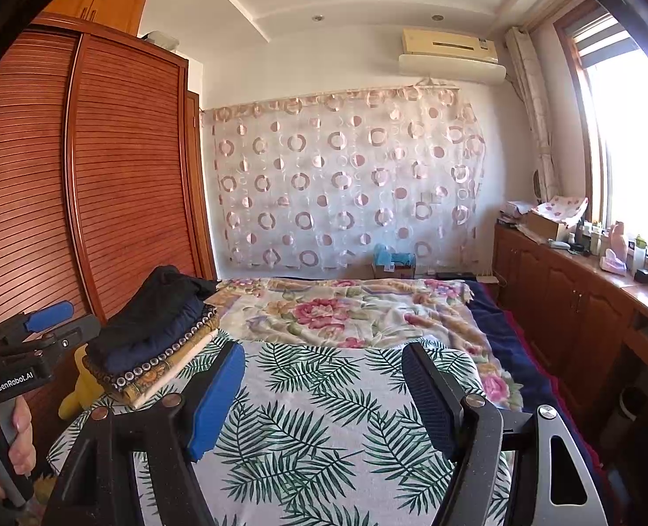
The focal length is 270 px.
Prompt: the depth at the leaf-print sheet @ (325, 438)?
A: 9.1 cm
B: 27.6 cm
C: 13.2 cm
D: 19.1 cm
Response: B

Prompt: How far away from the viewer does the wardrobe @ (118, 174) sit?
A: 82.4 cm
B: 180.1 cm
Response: A

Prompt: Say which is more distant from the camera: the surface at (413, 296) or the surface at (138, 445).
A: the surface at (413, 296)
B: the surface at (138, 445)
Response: A

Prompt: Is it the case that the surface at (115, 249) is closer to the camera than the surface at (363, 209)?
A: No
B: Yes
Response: B

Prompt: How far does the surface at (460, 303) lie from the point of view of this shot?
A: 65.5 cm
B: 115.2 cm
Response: B

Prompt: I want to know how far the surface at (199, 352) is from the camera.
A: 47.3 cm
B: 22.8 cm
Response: A

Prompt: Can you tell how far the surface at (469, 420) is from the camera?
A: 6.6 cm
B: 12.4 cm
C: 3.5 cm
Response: A

